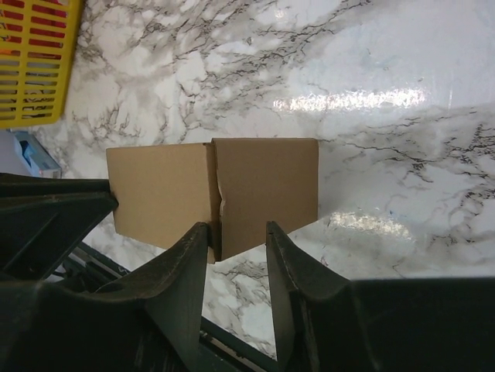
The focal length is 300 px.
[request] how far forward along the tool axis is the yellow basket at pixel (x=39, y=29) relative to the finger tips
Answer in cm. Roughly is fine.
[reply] approx. 33 cm
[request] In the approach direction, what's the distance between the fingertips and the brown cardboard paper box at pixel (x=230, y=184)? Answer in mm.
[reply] approx. 18 mm
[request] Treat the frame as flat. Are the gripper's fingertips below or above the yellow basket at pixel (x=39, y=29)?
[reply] below
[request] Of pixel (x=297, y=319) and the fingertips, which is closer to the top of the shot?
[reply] the fingertips
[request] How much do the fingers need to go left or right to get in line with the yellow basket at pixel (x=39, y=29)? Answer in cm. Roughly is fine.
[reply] left 26 cm
